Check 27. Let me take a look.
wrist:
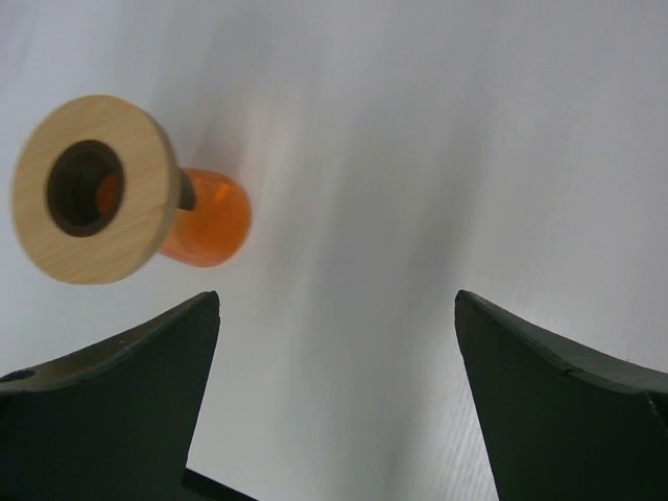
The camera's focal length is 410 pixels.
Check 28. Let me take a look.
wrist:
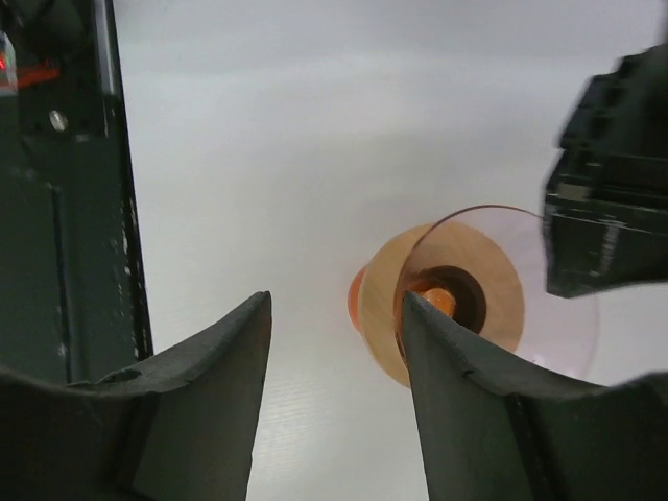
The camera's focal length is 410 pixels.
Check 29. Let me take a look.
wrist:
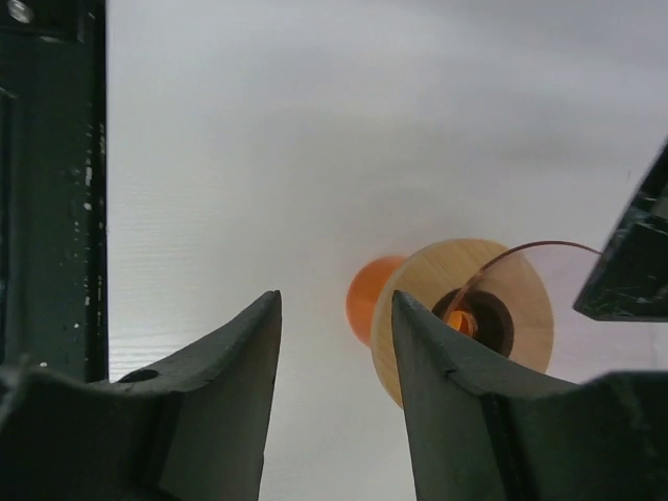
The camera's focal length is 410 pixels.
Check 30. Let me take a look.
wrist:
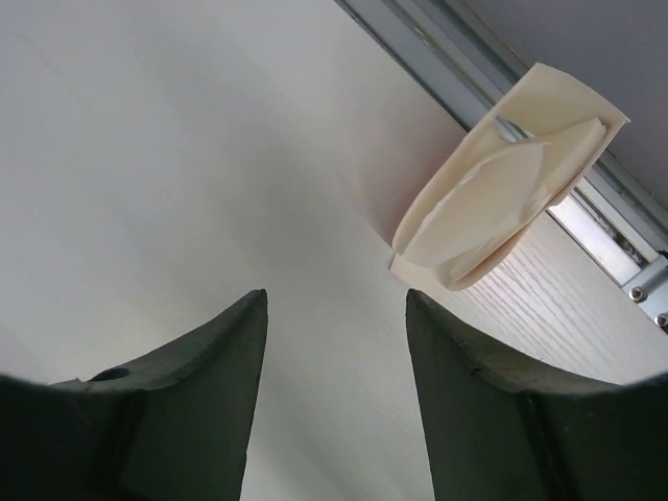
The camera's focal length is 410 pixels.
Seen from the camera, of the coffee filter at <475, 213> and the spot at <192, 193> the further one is the spot at <192, 193>.
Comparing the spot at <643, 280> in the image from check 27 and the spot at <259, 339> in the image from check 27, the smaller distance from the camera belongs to the spot at <643, 280> in the image from check 27.
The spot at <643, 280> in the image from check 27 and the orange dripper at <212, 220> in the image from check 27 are thirteen inches apart.
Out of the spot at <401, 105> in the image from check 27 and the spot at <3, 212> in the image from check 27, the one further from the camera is the spot at <3, 212> in the image from check 27.
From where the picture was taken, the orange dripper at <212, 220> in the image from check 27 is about thirteen inches away.
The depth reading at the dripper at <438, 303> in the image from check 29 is ten inches.
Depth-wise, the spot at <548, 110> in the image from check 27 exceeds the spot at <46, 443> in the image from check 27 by ten inches.
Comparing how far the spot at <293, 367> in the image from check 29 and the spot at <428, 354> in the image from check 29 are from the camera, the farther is the spot at <293, 367> in the image from check 29.
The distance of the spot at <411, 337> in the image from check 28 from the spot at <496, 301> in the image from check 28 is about seven inches.
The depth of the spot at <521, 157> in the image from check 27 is thirteen inches.
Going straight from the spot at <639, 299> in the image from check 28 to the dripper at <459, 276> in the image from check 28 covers twelve inches.
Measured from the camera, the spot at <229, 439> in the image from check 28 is four inches away.
